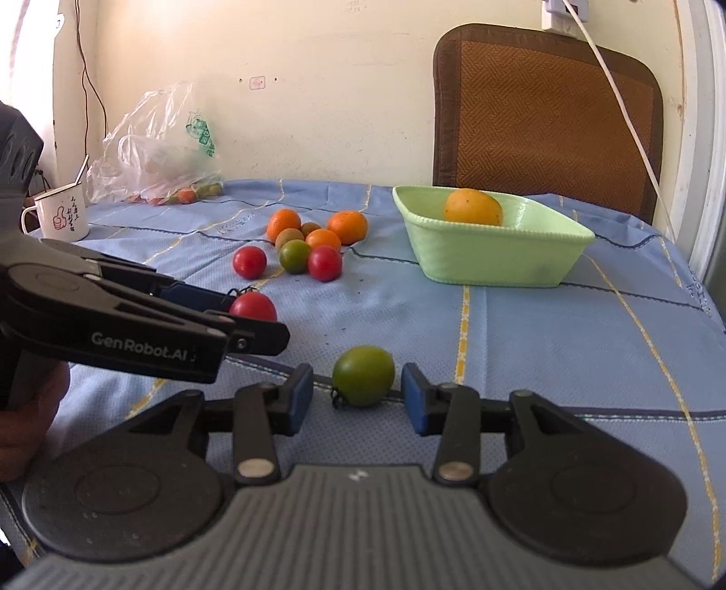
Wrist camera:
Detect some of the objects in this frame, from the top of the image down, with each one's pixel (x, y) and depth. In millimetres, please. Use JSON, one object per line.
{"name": "brown woven chair", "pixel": [520, 111], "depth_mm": 400}
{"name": "clear plastic bag", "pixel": [163, 150], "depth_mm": 507}
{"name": "orange fruit", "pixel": [470, 206], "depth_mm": 309}
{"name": "orange fruit", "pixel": [282, 219], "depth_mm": 326}
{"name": "orange fruit", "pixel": [350, 226], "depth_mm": 332}
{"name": "brown round fruit", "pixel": [287, 235], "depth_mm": 305}
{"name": "orange fruit", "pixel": [316, 238], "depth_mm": 296}
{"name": "light green plastic basket", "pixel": [535, 244], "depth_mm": 231}
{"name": "green tomato", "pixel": [294, 255], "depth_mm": 273}
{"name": "green tomato", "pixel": [363, 375], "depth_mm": 138}

